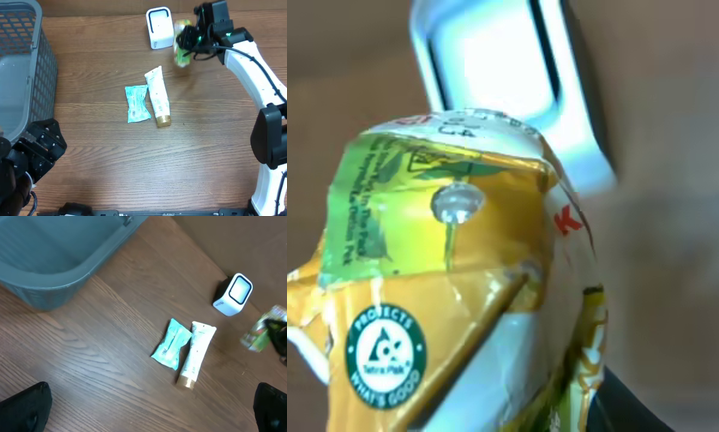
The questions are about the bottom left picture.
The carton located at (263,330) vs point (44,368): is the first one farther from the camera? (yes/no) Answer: Yes
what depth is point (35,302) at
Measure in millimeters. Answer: Roughly 386 mm
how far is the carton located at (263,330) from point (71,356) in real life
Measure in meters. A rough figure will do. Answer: Roughly 0.49 m
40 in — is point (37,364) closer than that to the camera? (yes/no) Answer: Yes
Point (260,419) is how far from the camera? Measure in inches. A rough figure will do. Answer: Roughly 3 in
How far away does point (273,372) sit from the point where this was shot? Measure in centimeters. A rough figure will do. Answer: Roughly 74 cm
